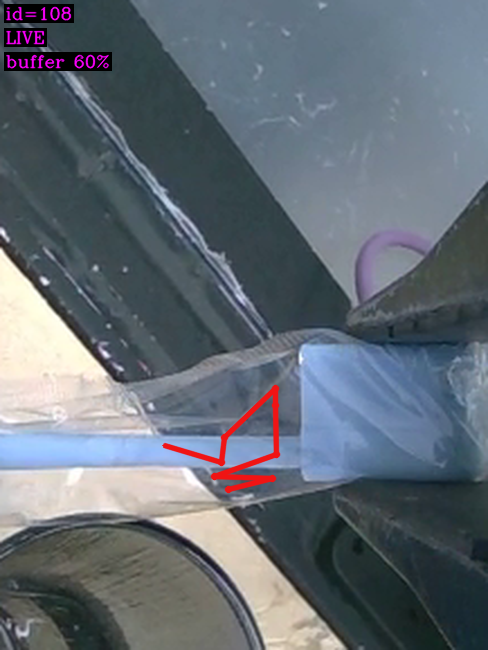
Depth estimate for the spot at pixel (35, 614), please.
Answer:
approximately 23.2 centimeters
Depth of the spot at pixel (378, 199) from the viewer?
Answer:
approximately 41.4 centimeters
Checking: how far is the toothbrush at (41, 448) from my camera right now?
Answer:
approximately 14.9 centimeters
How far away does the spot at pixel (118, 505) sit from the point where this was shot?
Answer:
approximately 16.7 centimeters
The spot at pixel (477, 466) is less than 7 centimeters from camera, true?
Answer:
no
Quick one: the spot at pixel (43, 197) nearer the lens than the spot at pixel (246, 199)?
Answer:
yes
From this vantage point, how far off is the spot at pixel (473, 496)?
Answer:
approximately 11.3 centimeters
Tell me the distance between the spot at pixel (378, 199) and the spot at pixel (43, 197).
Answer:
approximately 17.1 centimeters
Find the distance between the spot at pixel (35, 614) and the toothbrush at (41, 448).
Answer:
approximately 10.4 centimeters
